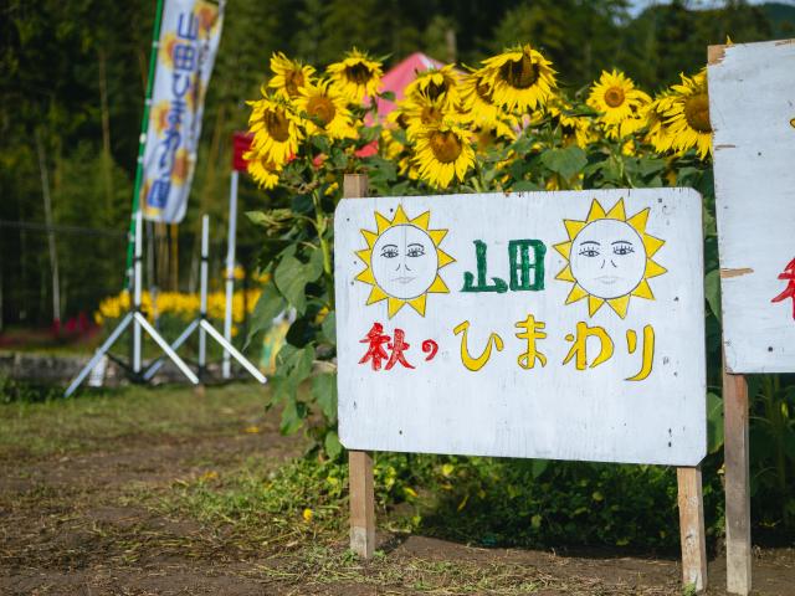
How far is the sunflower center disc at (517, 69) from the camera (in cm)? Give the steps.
Edges: (499, 72), (540, 72)
Actual span ~ 14.4 cm
Apparent span = 540 - 499 = 41 px
Focal length ~ 1080 px
Distance = focal length * actual span / apparent span = 1080 * 14.4 / 41 = 379.3 cm
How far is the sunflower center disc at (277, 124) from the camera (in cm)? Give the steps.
Edges: (277, 110), (277, 141)
Actual span ~ 11.8 cm
Apparent span = 141 - 110 = 31 px
Distance = focal length * actual span / apparent span = 1080 * 11.8 / 31 = 411.1 cm
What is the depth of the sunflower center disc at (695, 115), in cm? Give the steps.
Edges: (698, 93), (702, 133)
Actual span ~ 13.4 cm
Apparent span = sqrt((702 - 698)**2 + (133 - 93)**2) = 40 px
Distance = focal length * actual span / apparent span = 1080 * 13.4 / 40 = 361.8 cm
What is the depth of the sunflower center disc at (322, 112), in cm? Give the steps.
Edges: (321, 94), (321, 127)
Actual span ~ 12.4 cm
Apparent span = 127 - 94 = 33 px
Distance = focal length * actual span / apparent span = 1080 * 12.4 / 33 = 405.8 cm
